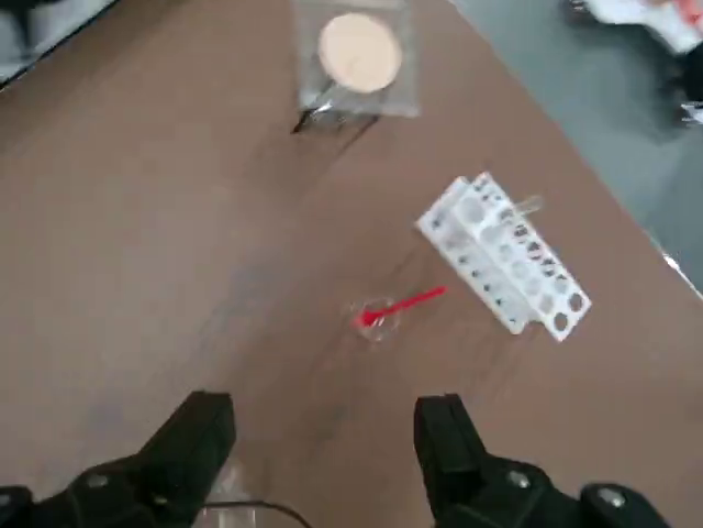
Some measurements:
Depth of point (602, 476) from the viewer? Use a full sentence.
From the viewpoint of this photo, point (602, 476) is 64.7 centimetres away.
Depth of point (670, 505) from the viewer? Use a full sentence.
From the viewpoint of this photo, point (670, 505) is 68.3 centimetres away.
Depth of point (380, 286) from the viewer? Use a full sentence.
From the viewpoint of this photo, point (380, 286) is 55.7 centimetres away.
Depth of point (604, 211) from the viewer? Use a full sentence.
From the viewpoint of this photo, point (604, 211) is 67.9 centimetres away.
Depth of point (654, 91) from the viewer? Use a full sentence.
From the viewpoint of this photo, point (654, 91) is 177.8 centimetres away.
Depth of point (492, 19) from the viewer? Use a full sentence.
From the viewpoint of this photo, point (492, 19) is 155.3 centimetres away.
